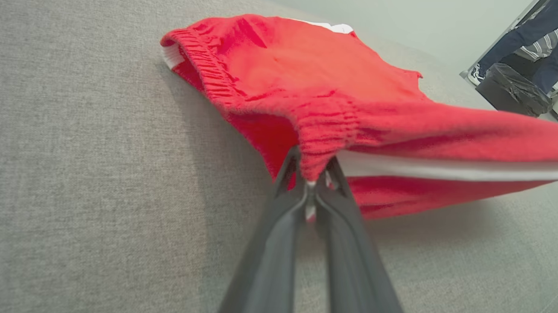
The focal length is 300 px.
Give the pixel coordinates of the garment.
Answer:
(337, 93)

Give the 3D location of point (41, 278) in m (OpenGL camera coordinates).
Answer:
(-0.094, -0.049, -0.123)

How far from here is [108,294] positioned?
0.425 ft

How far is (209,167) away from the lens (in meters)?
0.180

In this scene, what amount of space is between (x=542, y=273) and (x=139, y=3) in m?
0.463

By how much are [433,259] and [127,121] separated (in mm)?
228

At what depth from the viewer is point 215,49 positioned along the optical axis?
0.204 metres

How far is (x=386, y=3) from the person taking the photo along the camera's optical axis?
825mm

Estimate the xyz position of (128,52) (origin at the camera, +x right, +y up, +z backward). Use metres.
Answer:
(-0.106, 0.073, -0.209)

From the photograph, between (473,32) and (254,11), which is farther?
(473,32)

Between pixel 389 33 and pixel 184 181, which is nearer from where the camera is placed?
pixel 184 181

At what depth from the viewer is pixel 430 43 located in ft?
3.280

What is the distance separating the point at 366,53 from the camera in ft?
1.165

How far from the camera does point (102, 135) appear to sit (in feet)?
0.540

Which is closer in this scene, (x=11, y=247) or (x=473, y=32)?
(x=11, y=247)

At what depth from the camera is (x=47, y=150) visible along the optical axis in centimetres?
14.9

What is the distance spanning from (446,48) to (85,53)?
1.188 metres

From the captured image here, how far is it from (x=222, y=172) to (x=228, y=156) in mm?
13
